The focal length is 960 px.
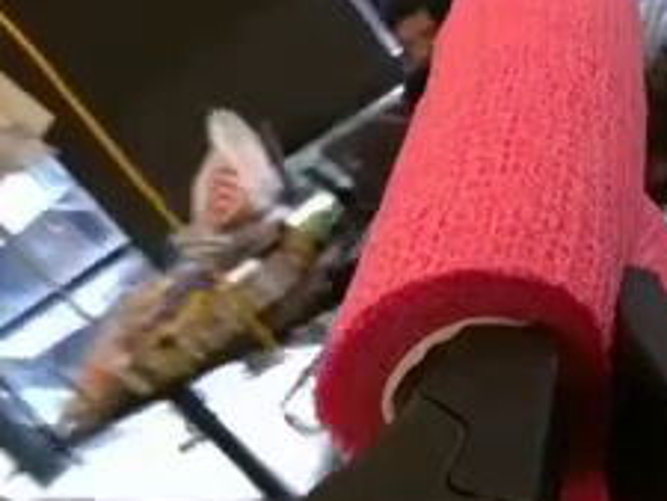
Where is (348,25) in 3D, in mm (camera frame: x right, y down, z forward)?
(57, -785, 3309)

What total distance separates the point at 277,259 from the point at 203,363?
304mm

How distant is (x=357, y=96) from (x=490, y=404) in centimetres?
338.8

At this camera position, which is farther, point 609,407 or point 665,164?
point 665,164

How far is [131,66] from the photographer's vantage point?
3633 millimetres

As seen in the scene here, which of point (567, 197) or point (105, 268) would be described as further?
point (105, 268)

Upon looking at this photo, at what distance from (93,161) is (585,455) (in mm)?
3950

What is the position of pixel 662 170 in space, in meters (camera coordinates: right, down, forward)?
(0.206, -0.049, 0.575)

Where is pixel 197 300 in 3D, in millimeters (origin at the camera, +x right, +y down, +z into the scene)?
(-326, 119, 2480)

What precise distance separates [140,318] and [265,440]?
1.16 meters

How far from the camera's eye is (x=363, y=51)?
3335 mm

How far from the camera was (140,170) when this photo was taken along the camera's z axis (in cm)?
381.1

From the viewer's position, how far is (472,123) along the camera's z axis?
110 millimetres

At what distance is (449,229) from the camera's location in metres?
0.10

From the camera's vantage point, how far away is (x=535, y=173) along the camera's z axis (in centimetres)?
10.1

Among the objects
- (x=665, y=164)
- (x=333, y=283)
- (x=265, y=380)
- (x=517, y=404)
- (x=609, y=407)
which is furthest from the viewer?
(x=265, y=380)

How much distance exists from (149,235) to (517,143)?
3960 mm

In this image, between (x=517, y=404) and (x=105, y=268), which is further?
(x=105, y=268)

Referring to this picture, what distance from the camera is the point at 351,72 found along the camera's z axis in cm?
338.2

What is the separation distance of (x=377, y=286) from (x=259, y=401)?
371.4 cm

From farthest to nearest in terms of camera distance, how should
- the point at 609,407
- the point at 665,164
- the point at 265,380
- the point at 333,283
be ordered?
the point at 265,380, the point at 333,283, the point at 665,164, the point at 609,407

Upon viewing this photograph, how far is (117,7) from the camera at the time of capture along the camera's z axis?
11.643 feet

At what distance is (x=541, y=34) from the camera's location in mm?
125
